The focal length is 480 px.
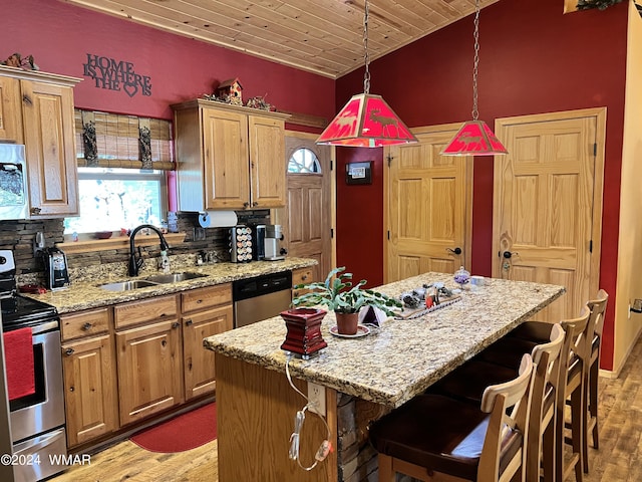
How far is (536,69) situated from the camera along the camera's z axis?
4.25 metres

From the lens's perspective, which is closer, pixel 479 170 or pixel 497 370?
pixel 497 370

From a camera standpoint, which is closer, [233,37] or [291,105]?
[233,37]

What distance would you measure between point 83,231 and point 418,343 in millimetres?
2663

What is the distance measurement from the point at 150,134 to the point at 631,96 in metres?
3.95

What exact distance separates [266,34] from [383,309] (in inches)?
126

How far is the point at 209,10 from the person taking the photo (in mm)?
3729

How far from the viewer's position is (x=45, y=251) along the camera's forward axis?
3.18 m

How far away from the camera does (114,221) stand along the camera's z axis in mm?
3729

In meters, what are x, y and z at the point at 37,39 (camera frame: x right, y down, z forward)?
(-1.85, -1.32, 3.14)

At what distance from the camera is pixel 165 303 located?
3.23 meters

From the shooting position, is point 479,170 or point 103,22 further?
point 479,170

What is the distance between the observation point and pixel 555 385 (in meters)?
2.08

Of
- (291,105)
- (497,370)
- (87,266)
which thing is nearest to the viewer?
(497,370)

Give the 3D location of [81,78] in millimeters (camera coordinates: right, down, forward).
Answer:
(-1581, -1071, 3172)

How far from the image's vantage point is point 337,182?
5707 millimetres

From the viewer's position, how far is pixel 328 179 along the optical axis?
563 cm

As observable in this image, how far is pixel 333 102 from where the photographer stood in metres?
5.61

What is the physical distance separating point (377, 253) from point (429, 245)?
26.8 inches

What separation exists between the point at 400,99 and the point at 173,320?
3.32 metres

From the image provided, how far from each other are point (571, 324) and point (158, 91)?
3355 mm

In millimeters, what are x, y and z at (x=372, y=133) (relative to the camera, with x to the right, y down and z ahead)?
(225, -470, 2094)

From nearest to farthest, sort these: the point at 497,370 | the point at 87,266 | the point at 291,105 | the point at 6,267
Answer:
the point at 497,370, the point at 6,267, the point at 87,266, the point at 291,105
